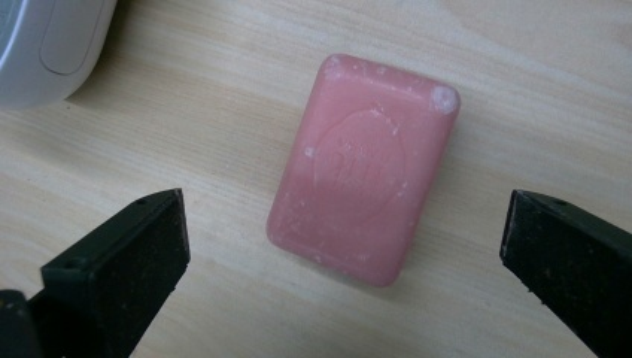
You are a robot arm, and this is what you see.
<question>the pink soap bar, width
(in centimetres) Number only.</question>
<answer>5.1</answer>
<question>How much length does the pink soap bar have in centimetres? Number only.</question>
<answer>7.5</answer>
